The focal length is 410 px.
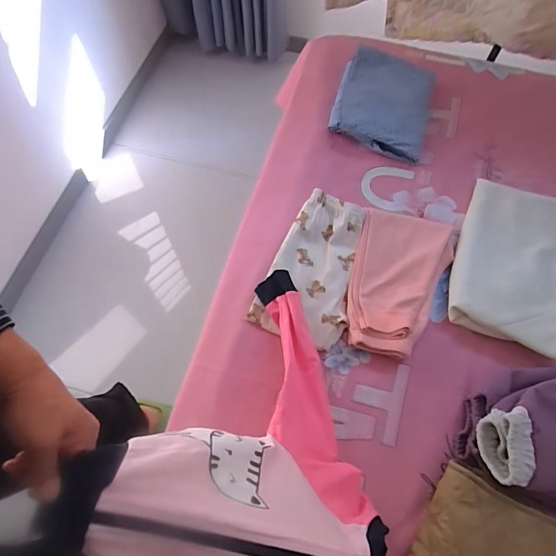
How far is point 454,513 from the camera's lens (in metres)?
0.51

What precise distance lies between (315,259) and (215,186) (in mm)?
1068

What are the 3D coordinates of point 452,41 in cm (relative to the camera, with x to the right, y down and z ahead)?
(50.7, -68.7, 118.2)

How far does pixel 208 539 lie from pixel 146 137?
1357 mm

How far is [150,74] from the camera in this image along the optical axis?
1385 millimetres

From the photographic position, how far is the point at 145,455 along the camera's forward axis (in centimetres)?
39.1

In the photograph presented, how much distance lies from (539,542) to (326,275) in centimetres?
45.7

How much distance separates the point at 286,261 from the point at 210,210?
1246 mm

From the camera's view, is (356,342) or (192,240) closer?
(356,342)

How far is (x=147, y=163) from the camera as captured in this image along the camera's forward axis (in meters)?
1.52

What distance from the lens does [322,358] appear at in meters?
0.65

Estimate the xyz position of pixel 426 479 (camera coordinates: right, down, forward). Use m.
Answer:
(0.208, 0.283, 0.571)

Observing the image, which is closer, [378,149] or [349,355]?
[349,355]

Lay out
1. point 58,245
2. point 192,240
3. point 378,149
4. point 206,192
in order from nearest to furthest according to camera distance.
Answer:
point 378,149 → point 58,245 → point 206,192 → point 192,240

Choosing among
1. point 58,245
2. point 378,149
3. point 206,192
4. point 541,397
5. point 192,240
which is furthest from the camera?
point 192,240

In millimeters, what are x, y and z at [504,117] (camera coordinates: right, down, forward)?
(477, -337, 854)

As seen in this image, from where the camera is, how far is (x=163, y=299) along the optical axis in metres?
2.28

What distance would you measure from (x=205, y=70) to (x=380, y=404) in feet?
4.28

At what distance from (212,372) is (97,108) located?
98.4cm

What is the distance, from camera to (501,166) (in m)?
0.82

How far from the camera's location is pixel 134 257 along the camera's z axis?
1.78 meters

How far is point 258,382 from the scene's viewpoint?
63.4cm

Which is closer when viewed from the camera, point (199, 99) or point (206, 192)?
point (199, 99)
